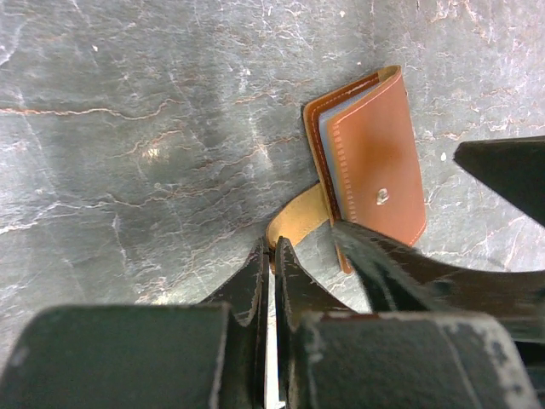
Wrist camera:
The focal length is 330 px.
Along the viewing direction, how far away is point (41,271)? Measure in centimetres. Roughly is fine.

About 11 centimetres.

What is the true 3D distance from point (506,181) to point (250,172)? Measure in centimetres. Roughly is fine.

About 14 centimetres.

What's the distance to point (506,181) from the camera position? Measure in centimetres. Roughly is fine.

About 18 centimetres.

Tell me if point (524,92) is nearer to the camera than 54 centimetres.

Yes.

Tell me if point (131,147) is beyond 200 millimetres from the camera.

No.

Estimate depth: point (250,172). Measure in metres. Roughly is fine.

About 0.15 metres.

